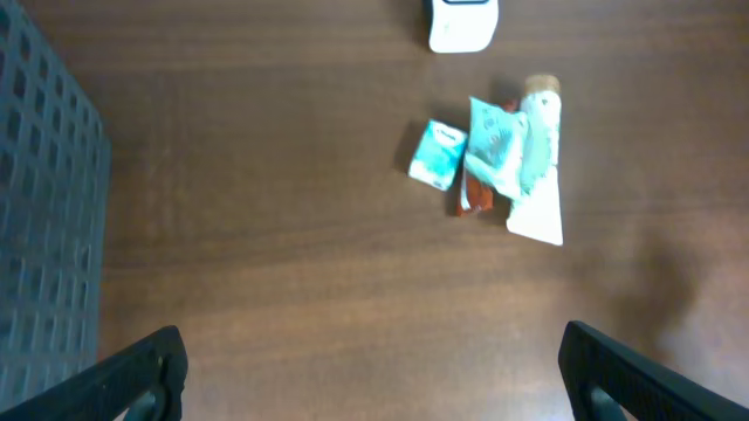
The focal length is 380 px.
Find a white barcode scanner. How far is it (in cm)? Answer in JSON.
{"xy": [464, 19], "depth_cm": 50.3}
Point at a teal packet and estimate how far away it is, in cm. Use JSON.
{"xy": [493, 163], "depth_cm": 42.7}
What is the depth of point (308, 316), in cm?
41.1
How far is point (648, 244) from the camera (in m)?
0.476
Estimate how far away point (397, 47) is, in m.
0.551
